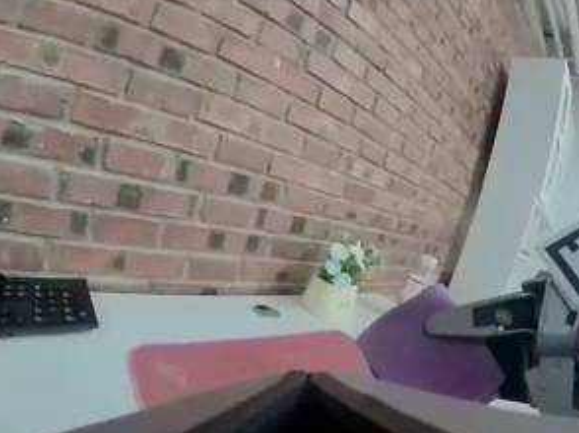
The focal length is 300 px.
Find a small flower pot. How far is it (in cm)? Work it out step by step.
Pixel: (333, 304)
Endpoints: (304, 294), (356, 307)
Size in the image = sqrt((356 - 304)^2 + (307 - 294)^2) = 54 px
Actual size: about 12.2 cm
Depth = focal length * actual size / size in the image = 300 * 12.2 / 54 = 67.8 cm
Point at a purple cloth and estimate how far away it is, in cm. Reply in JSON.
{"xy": [398, 349], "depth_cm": 29.2}
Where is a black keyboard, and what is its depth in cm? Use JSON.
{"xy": [44, 304], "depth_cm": 31.0}
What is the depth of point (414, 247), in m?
1.099
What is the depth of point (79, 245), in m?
0.412
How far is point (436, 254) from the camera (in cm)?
125.8
